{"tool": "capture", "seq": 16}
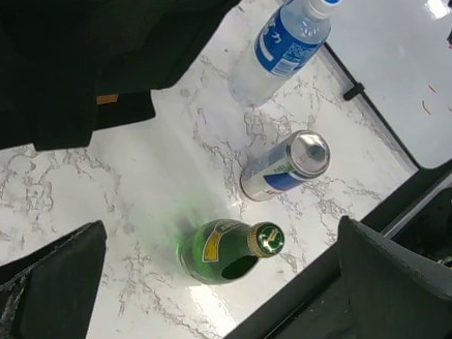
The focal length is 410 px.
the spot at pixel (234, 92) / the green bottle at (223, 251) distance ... 26.5 cm.
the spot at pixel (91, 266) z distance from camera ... 13.3 cm.
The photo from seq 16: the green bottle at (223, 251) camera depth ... 36.7 cm.
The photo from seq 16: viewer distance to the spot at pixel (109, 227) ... 46.1 cm.
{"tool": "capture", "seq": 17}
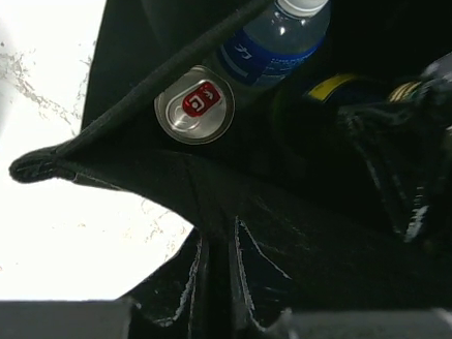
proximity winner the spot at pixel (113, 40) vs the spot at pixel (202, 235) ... The spot at pixel (202, 235).
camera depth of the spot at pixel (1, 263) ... 35.1 cm.
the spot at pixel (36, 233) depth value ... 35.8 cm.
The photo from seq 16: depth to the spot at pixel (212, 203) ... 51.2 cm.
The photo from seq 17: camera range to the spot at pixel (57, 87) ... 37.0 cm.
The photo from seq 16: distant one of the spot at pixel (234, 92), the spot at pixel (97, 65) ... The spot at pixel (234, 92).
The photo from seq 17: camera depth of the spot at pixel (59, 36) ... 37.3 cm.
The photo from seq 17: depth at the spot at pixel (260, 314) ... 6.9 cm.
